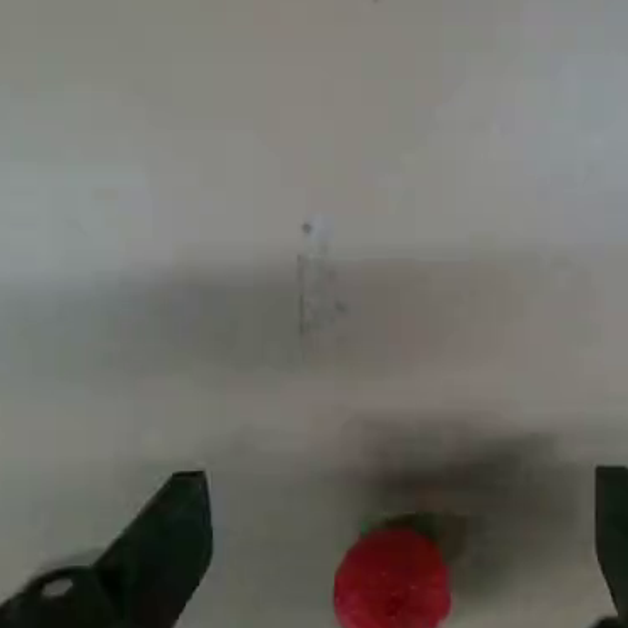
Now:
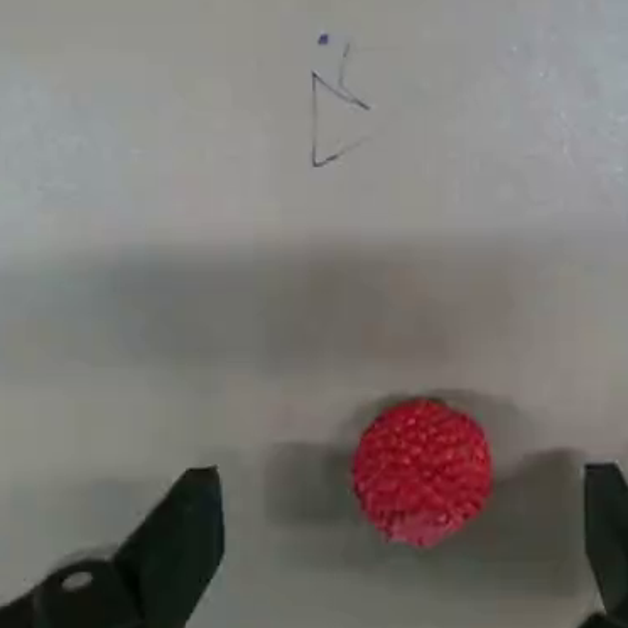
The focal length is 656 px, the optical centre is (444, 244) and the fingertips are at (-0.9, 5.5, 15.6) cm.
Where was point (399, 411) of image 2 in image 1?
[371, 548]
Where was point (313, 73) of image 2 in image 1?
[298, 255]
